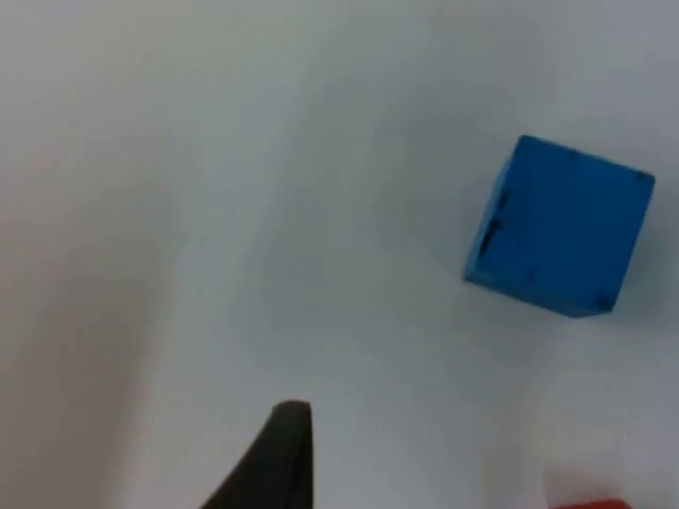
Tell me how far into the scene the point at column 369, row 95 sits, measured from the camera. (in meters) 0.310 meters
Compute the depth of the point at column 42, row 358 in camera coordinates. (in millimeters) 308 millimeters
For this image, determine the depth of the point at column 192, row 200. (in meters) 0.312 meters
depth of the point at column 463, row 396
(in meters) 0.286 meters
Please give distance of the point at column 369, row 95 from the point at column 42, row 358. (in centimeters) 19.9 centimeters
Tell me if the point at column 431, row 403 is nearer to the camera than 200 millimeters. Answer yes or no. No
